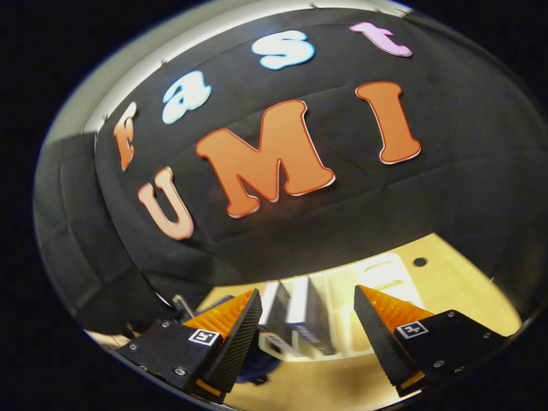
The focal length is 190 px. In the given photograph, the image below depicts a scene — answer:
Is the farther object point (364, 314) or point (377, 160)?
point (377, 160)

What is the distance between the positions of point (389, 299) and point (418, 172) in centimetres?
63.4

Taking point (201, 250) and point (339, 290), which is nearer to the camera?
point (339, 290)

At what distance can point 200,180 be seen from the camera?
60.6 cm

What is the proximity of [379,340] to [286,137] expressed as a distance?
559 mm

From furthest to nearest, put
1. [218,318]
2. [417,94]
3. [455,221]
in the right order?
[455,221] → [417,94] → [218,318]

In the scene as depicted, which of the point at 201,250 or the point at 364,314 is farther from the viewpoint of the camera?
the point at 201,250

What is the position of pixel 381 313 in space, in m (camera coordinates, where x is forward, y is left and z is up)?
(0.080, -0.063, -0.077)

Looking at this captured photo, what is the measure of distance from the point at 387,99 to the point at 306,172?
1.362 feet

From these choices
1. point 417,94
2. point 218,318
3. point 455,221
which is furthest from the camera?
point 455,221

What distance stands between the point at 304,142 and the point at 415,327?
1.809 ft

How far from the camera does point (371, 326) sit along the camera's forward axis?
0.262 feet

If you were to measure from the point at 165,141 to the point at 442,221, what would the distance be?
1199 millimetres

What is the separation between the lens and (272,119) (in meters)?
0.504

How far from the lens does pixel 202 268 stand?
0.749 metres

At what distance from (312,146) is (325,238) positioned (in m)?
0.371

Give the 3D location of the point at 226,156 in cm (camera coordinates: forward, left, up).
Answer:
(55.8, 15.7, 17.9)

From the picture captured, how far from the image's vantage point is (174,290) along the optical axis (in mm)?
751

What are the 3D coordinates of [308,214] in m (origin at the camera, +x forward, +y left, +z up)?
(0.607, -0.116, -0.034)

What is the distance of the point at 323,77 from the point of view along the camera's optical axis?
44.1 cm

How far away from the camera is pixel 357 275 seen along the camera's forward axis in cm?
43.0

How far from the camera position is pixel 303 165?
0.547 meters

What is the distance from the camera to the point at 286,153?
537mm
